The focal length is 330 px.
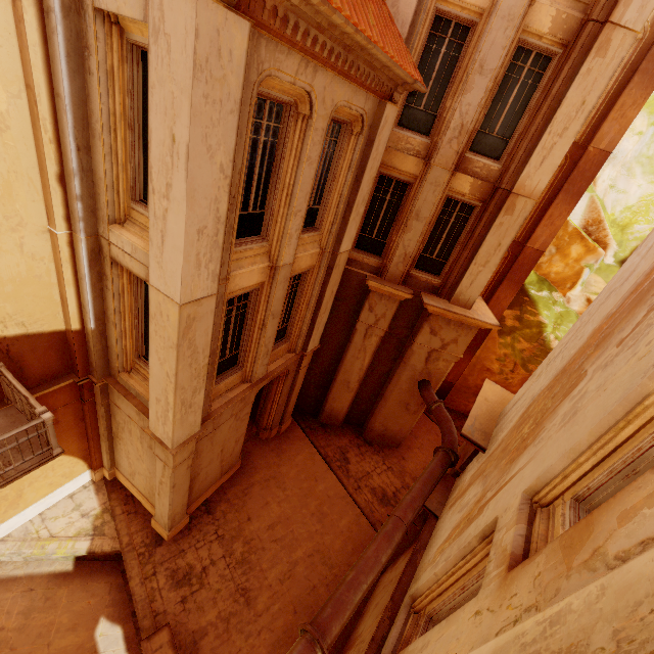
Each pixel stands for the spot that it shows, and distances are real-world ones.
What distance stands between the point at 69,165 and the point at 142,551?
10.1 meters

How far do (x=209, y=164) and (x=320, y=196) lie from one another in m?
4.45

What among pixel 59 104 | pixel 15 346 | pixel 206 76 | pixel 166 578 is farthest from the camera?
pixel 166 578

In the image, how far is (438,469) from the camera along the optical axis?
9.53m

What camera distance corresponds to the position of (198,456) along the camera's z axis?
919 cm

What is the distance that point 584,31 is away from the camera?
7.89 meters

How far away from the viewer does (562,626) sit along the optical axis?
2.12 meters

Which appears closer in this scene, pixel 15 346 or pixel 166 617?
pixel 15 346

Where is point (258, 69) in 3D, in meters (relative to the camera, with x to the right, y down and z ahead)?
(-0.99, -3.67, 4.67)

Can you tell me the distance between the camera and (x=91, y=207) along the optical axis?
623cm

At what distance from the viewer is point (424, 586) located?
617 cm

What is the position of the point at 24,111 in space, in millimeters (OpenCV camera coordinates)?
(-4883, -3466, 5270)

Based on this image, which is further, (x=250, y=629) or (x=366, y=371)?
(x=366, y=371)

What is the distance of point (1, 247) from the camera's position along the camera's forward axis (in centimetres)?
589

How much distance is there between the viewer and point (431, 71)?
29.1 ft

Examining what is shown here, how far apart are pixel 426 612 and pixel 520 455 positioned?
341cm

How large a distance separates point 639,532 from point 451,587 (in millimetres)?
4550

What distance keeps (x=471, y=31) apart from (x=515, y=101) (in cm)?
212

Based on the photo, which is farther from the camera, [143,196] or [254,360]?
[254,360]

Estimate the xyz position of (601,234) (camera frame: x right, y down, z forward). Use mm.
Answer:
(13556, -4569, 16156)

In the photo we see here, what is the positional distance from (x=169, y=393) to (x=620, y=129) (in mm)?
16471

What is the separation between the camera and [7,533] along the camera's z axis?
902 centimetres

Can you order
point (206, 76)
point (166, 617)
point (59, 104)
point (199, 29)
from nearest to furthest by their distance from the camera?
point (199, 29) → point (206, 76) → point (59, 104) → point (166, 617)
